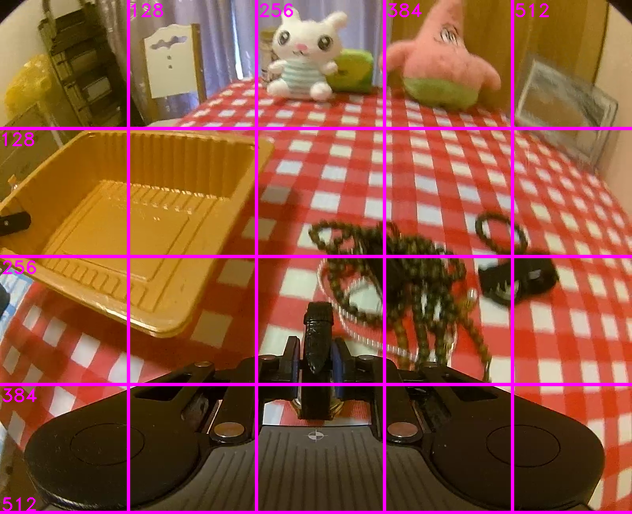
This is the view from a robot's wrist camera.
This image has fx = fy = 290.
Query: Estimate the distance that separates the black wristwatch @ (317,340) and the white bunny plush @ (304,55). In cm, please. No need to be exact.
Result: 49 centimeters.
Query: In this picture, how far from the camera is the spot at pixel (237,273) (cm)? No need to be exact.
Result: 24 centimeters.
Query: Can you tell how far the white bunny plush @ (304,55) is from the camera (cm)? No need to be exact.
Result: 40 centimeters.
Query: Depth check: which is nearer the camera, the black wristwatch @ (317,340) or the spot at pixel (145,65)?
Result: The black wristwatch @ (317,340).
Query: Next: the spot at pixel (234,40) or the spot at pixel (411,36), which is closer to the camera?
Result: The spot at pixel (411,36).
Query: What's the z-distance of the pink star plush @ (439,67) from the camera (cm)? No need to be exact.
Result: 39 centimeters.
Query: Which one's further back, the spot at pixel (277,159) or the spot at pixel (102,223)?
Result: The spot at pixel (277,159).
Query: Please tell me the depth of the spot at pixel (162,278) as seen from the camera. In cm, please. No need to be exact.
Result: 24 centimeters.
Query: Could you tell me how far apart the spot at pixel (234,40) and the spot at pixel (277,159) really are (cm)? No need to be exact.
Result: 139 centimeters.
